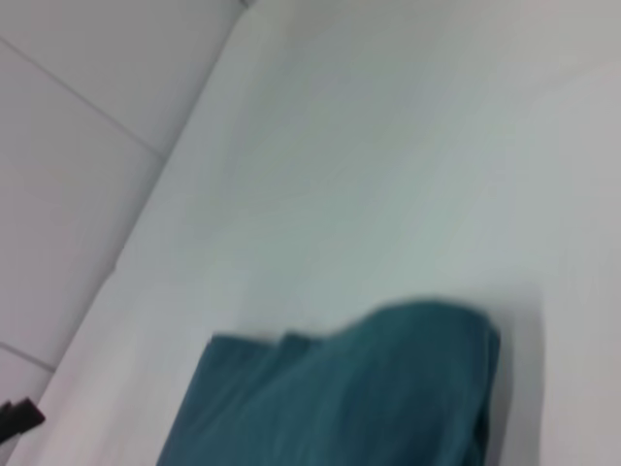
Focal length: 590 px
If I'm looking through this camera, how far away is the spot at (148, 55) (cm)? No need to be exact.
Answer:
103
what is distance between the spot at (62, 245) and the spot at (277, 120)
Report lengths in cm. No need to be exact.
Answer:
40
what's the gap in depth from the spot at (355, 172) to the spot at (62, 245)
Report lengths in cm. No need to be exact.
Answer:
38
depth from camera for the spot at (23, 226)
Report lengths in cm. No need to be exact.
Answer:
85
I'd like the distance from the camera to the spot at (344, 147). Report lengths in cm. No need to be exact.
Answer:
54
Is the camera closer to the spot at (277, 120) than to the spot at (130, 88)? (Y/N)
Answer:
Y
